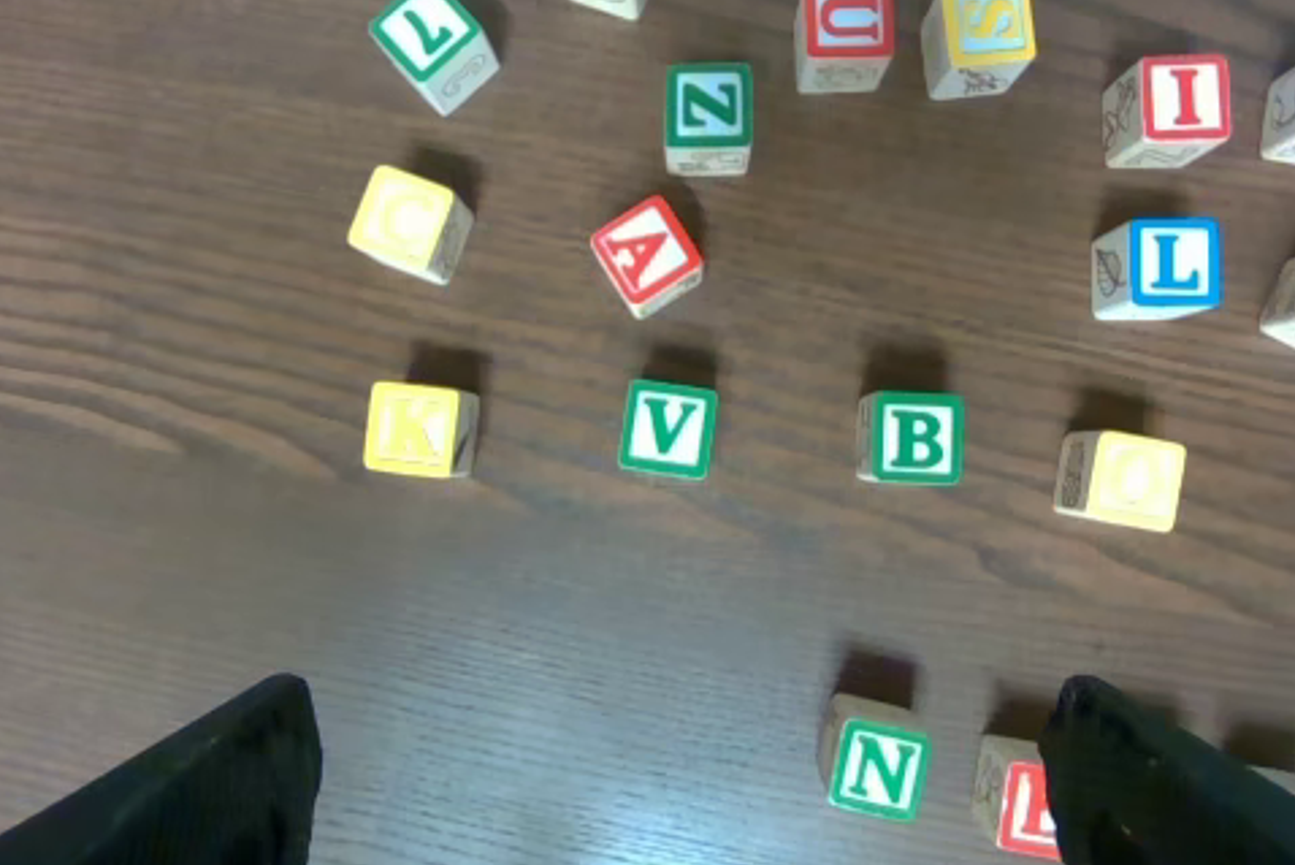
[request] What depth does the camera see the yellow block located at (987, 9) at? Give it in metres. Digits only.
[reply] 0.30
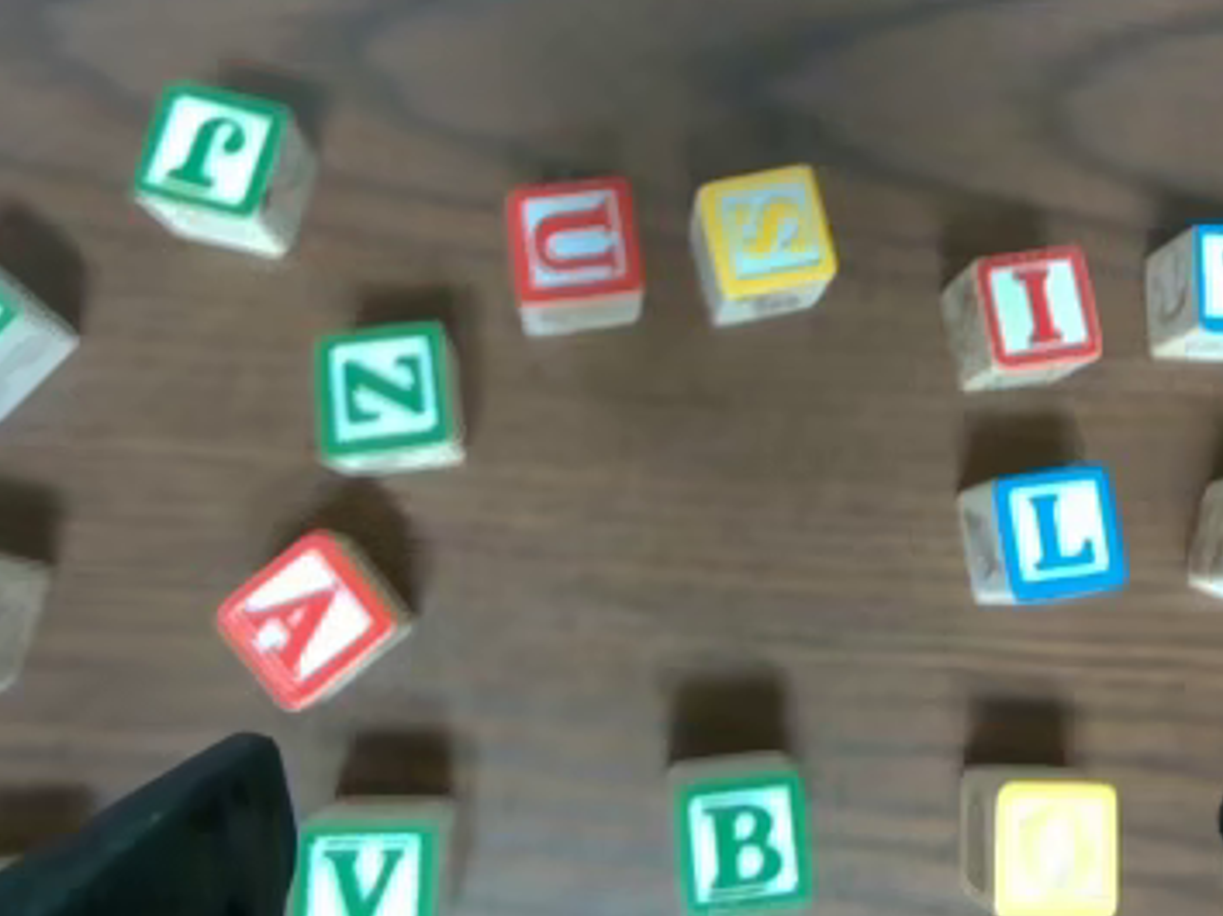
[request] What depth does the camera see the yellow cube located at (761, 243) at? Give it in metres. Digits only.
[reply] 0.28
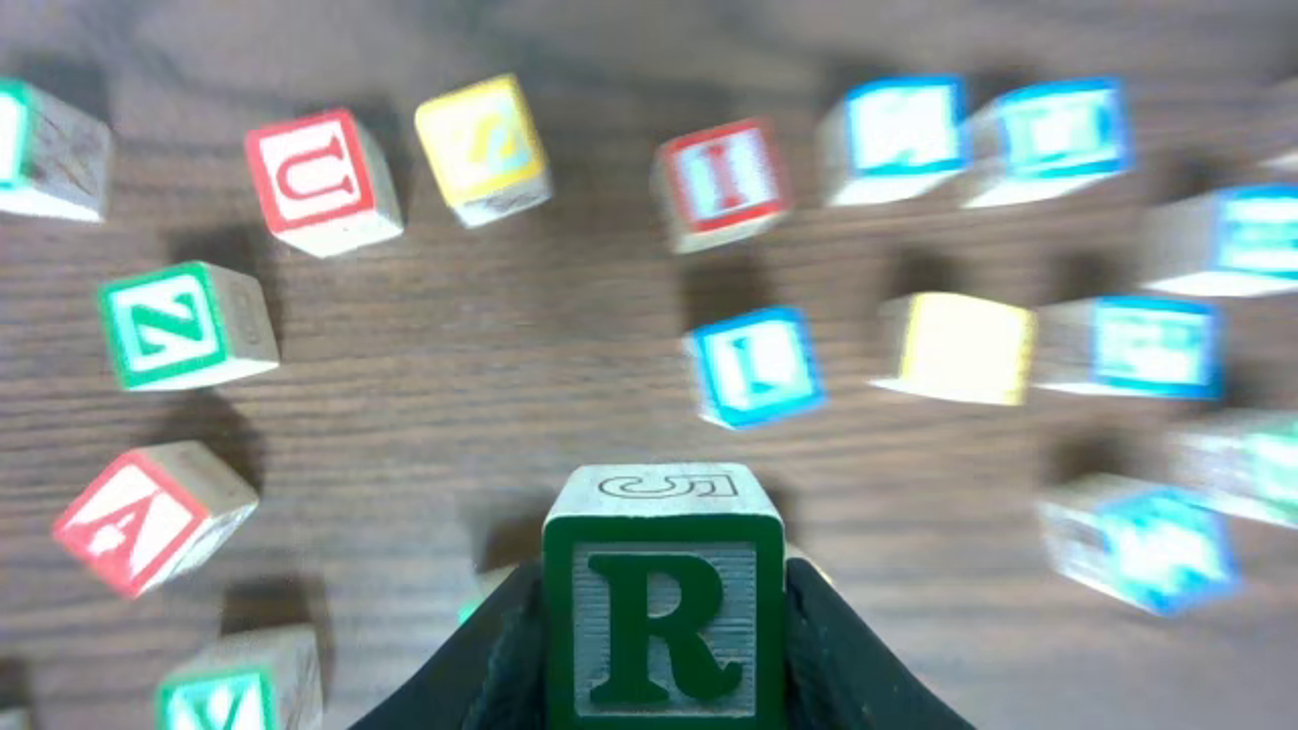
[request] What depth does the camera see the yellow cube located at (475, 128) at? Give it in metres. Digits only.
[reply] 0.19
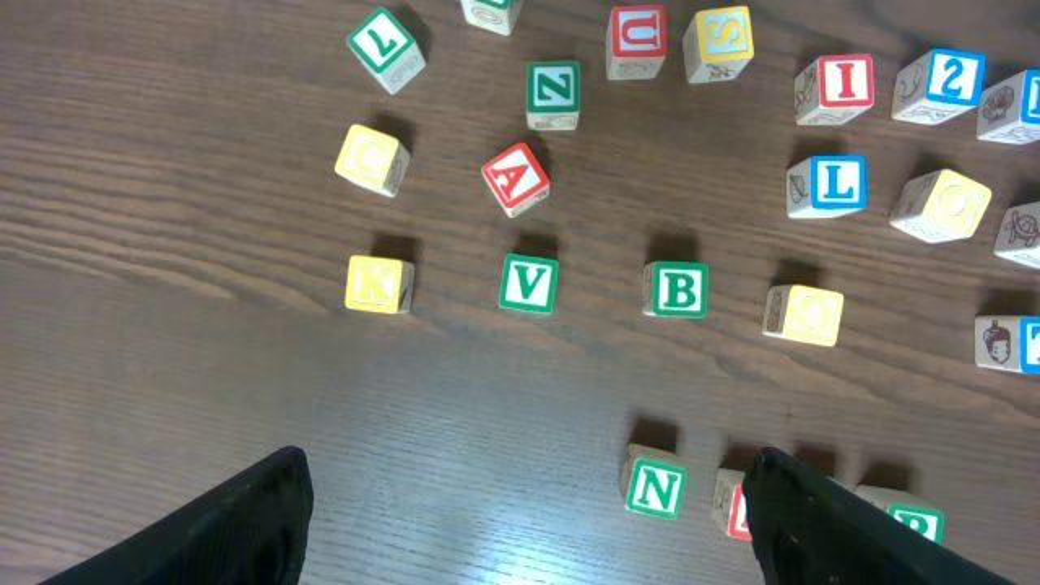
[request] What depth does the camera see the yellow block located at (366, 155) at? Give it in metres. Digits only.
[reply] 0.30
